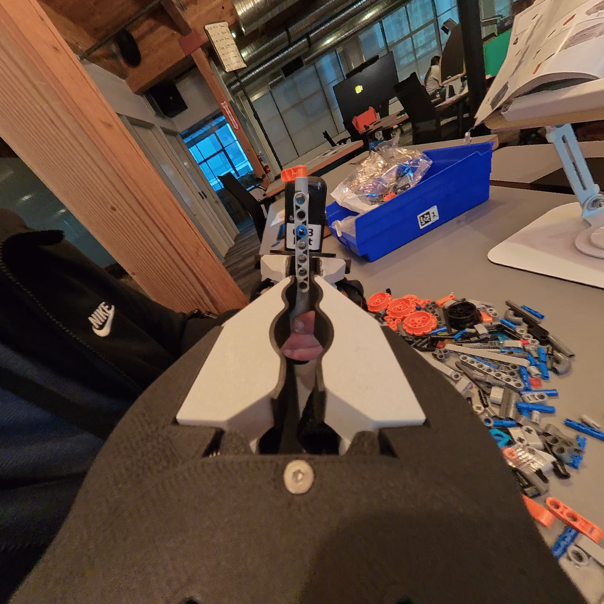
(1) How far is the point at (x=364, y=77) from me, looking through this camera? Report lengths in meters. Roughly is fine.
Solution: 4.66
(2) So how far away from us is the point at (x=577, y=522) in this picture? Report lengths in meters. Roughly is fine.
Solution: 0.15
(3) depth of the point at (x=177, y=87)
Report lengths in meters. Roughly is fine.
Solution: 4.93
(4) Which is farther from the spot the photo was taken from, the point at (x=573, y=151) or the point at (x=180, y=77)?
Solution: point at (x=180, y=77)
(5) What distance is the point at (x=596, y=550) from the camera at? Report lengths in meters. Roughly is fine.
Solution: 0.14
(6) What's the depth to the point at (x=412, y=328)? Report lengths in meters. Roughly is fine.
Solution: 0.32
